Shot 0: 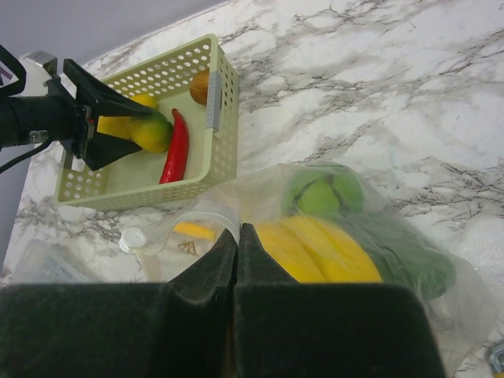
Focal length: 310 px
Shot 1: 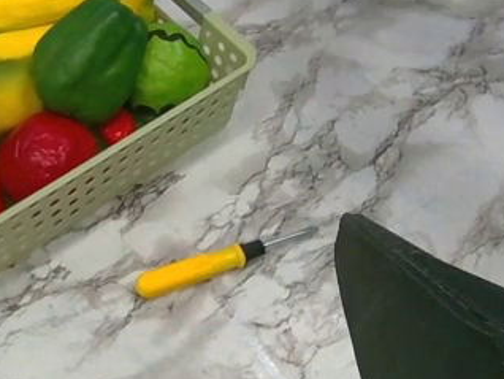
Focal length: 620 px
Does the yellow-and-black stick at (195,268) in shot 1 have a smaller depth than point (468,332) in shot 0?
no

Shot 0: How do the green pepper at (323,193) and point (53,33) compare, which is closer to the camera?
green pepper at (323,193)

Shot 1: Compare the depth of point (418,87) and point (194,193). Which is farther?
point (418,87)

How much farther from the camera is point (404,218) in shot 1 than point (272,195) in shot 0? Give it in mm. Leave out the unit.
151

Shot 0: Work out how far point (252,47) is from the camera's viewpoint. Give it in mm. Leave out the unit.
484

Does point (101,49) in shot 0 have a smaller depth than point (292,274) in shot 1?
no

